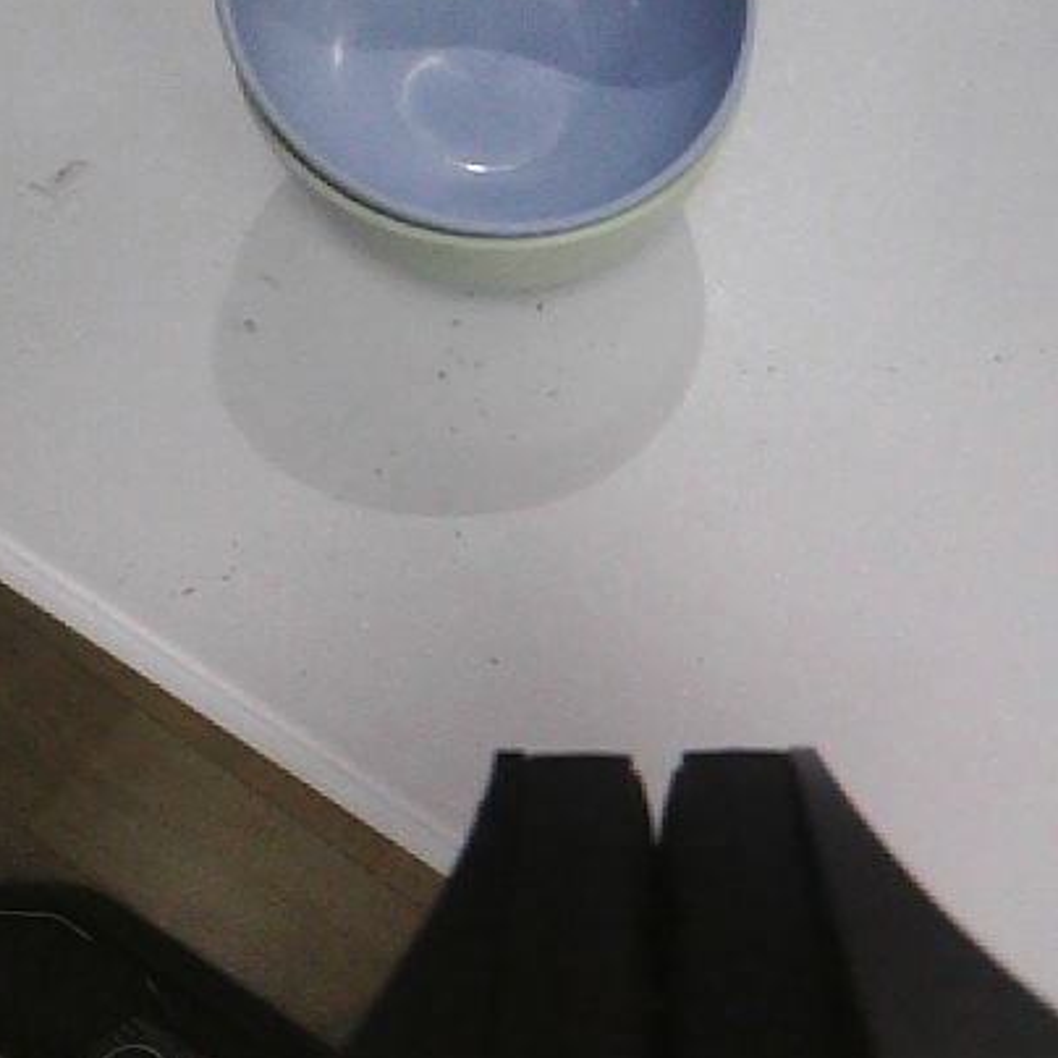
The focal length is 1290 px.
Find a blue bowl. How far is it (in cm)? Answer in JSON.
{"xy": [504, 72], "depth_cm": 38.4}
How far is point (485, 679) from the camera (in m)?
0.33
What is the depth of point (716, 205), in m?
0.39
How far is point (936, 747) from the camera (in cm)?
33.6
